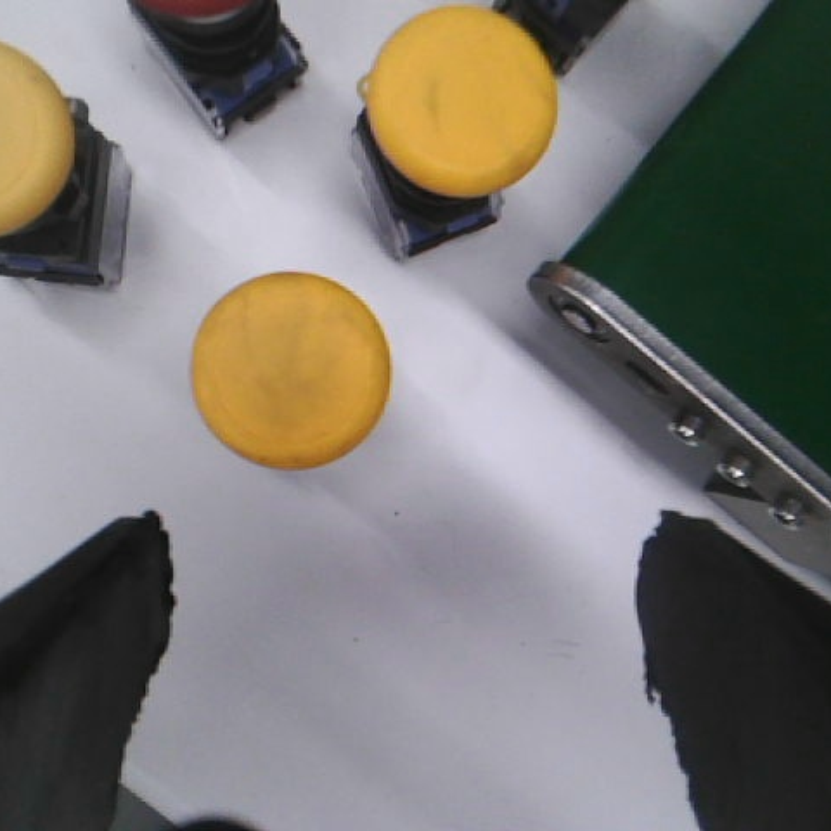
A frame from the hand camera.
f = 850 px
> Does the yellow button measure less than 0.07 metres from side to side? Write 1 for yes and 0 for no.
1
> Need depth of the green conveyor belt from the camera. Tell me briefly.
The green conveyor belt sits about 0.178 metres away.
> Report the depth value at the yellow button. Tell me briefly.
I'd say 0.160 metres.
